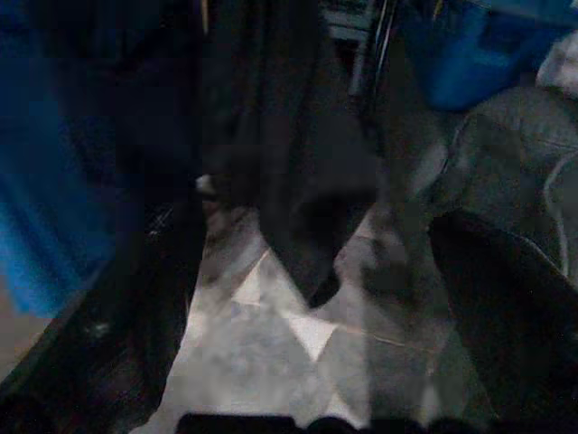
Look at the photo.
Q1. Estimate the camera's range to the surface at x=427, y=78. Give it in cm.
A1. 77.8 cm.

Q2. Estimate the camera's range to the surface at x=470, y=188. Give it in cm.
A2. 68.9 cm.

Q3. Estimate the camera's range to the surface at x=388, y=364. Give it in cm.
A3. 77.8 cm.

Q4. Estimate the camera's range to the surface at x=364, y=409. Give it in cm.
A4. 71.5 cm.

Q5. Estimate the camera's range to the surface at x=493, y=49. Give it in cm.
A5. 61.0 cm.

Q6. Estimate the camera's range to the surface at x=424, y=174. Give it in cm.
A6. 78.7 cm.

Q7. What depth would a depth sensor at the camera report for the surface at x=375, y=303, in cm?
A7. 87.6 cm.

